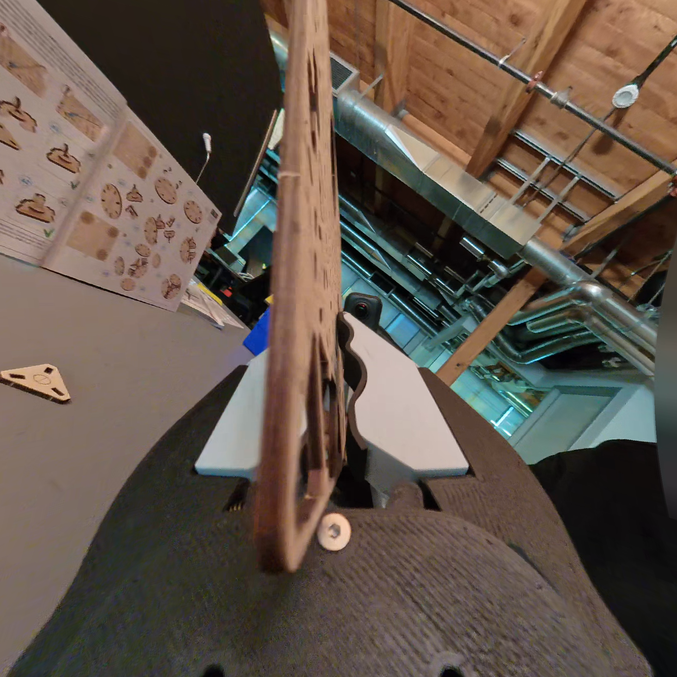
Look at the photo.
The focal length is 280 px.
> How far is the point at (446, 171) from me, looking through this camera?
About 267.9 centimetres.
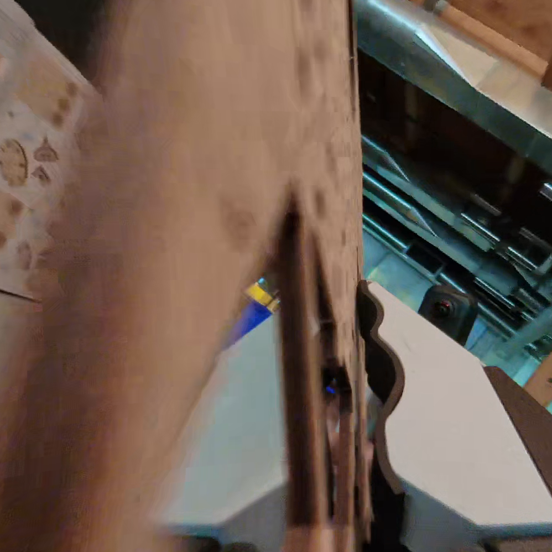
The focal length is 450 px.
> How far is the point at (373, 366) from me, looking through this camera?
About 10.4 centimetres.
